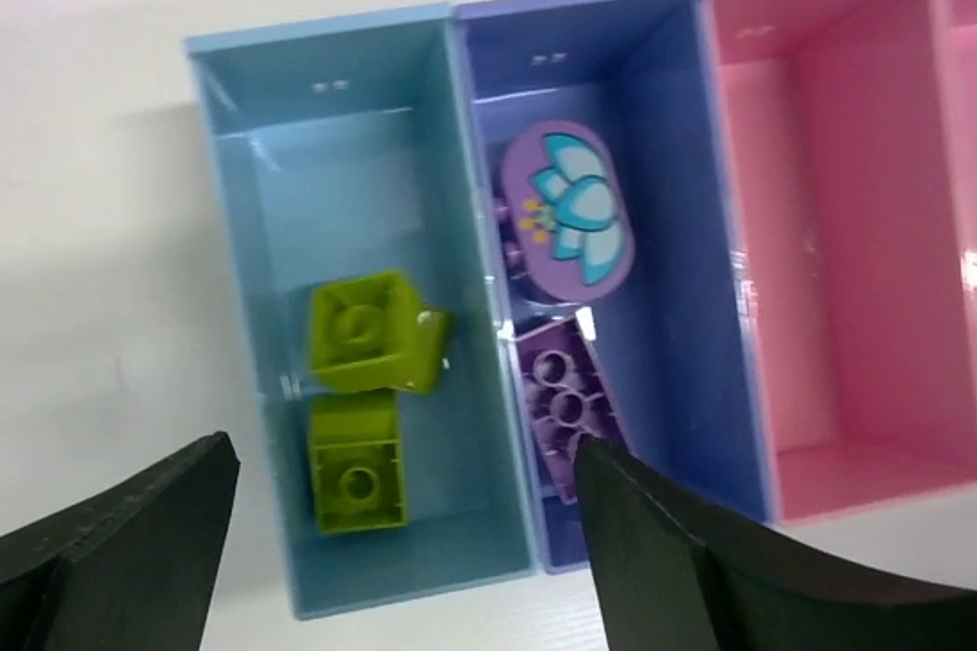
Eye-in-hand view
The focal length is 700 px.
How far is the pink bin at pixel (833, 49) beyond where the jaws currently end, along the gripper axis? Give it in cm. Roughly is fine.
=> I'd say 16 cm.
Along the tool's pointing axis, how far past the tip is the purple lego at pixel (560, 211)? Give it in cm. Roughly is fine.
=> Roughly 11 cm ahead of the tips.
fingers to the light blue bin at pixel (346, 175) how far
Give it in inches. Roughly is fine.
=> 6 in away.
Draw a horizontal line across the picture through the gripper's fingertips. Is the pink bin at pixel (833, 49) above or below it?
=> The pink bin at pixel (833, 49) appears above the gripper's fingertips in the picture.
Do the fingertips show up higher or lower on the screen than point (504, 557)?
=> In the image, the fingertips appear higher than point (504, 557).
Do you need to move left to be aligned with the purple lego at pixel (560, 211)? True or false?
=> False
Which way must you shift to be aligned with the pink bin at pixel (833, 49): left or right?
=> Right for the pink bin at pixel (833, 49).
